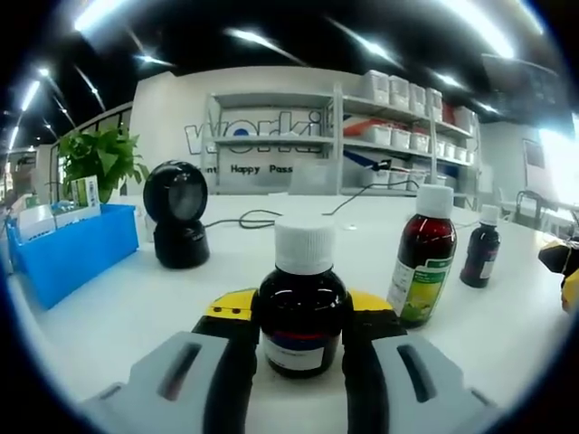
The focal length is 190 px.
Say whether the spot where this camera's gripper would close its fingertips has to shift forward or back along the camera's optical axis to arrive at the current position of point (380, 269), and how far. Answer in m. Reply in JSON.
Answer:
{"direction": "forward", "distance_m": 0.112}

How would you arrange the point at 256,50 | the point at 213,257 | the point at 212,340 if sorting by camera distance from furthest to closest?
the point at 256,50, the point at 213,257, the point at 212,340

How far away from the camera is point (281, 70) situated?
2156mm

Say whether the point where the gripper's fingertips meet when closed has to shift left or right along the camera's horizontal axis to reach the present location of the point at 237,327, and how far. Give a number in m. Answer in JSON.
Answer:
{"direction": "left", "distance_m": 0.024}

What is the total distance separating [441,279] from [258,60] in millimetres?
2968

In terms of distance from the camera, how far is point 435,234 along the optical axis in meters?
0.114

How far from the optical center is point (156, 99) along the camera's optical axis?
2082mm

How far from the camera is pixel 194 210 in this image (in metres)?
0.238

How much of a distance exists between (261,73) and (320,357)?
293.8 centimetres

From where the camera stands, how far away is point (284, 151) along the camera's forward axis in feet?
7.443

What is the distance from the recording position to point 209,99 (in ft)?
5.583

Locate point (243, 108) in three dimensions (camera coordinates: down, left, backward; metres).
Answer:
(-1.279, 0.632, -2.069)

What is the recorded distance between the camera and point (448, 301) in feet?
0.469

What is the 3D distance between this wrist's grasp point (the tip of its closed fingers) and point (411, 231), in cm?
9.8

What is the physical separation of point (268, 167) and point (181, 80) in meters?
2.112

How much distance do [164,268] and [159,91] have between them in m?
3.392

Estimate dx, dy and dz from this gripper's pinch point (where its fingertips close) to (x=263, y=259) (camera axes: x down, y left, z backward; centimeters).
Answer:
(2.1, 4.3, -14.8)

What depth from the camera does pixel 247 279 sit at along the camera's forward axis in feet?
0.713

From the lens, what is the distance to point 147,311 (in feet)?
0.424

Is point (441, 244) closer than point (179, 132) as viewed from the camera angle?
Yes

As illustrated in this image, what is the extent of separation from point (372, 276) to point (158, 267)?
295 millimetres

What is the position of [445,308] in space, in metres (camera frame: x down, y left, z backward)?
(0.102, -0.157, -0.133)

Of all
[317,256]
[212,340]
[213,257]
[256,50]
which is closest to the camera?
[212,340]

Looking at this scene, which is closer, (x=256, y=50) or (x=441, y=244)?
(x=441, y=244)

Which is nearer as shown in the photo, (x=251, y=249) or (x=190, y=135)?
(x=251, y=249)

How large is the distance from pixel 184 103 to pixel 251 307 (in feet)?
10.314

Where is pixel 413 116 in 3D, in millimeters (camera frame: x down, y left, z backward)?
(-1205, -1508, -1864)
